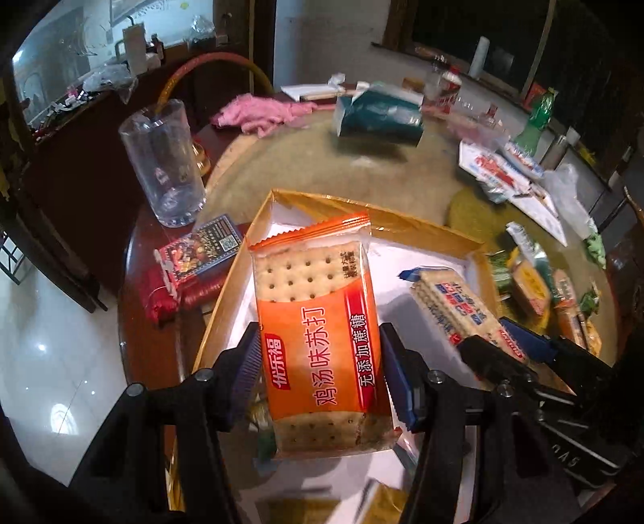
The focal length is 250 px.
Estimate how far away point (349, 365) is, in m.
0.10
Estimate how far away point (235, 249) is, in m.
0.23
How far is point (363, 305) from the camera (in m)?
0.11
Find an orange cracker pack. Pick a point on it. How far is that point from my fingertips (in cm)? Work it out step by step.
Where the fingertips would meet: at (319, 331), depth ≈ 13.1 cm
Orange cracker pack: at (329, 406), depth ≈ 9.7 cm
Ahead = object depth - fingertip depth = 9.7 - 13.1 = -3.4 cm
Right of the fingertips ≈ 0.5 cm
Down from the fingertips ≈ 2.7 cm
Straight-line distance = √(ahead² + right² + down²) = √((-3.4)² + 0.5² + 2.7²) = 4.4 cm
